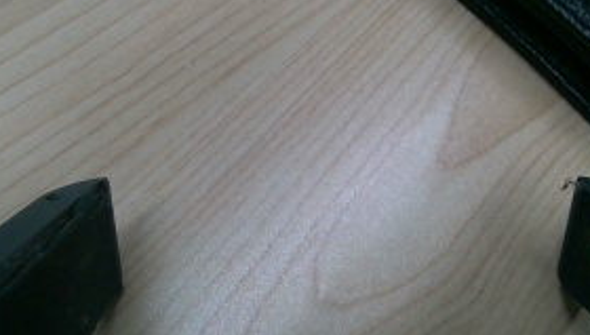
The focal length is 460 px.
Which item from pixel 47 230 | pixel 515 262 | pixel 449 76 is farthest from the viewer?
pixel 449 76

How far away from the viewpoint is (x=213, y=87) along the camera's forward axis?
11.7 centimetres

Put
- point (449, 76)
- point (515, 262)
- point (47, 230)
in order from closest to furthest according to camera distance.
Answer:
1. point (47, 230)
2. point (515, 262)
3. point (449, 76)

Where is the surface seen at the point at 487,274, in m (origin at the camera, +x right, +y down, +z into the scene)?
(0.040, 0.022, 0.096)

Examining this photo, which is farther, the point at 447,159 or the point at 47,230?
the point at 447,159

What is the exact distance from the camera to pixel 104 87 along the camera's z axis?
0.12 meters

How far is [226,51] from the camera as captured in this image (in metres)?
0.12

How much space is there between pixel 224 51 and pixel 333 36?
0.03 metres

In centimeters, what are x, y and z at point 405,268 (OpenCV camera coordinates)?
(2.3, 2.1, 9.6)

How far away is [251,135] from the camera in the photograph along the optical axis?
11.0cm

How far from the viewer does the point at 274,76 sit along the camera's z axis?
0.12 m

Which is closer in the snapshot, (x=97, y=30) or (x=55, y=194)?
(x=55, y=194)

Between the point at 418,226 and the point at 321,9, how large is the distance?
0.07 m

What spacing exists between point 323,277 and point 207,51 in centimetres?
6.7

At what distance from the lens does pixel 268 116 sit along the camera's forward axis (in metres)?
0.11

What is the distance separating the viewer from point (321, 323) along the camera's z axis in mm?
91

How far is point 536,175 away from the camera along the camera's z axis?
10.6 centimetres

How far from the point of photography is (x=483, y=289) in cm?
9.4

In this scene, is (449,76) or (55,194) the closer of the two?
(55,194)

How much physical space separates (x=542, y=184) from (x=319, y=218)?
5.2 cm

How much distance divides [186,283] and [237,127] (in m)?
0.04

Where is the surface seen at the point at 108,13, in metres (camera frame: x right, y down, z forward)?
(-0.053, -0.043, 0.128)

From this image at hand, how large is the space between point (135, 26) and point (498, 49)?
9.9 centimetres
